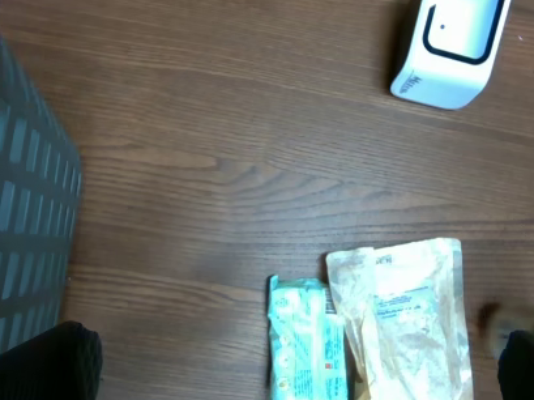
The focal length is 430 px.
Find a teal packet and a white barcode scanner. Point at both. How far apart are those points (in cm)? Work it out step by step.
Teal packet: pixel (308, 386), depth ≈ 38.4 cm
White barcode scanner: pixel (458, 5), depth ≈ 41.4 cm
Gap across the image ≈ 38.9 cm
Depth gap = 41.4 - 38.4 = 3.0 cm
Total distance = √(gap across the image² + depth gap²) = √(38.9² + 3.0²) = 39.0 cm
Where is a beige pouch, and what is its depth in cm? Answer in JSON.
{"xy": [397, 283], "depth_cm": 42.3}
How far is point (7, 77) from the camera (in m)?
0.201
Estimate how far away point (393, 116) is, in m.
0.470
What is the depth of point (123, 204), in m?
0.408
